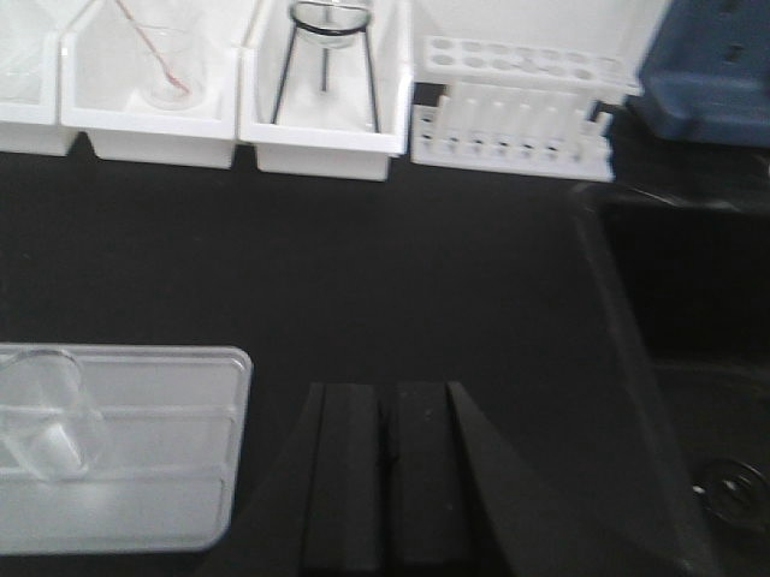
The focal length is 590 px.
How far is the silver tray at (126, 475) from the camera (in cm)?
41.4
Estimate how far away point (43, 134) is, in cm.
57.1
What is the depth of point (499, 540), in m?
0.072
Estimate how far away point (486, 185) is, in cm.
62.6
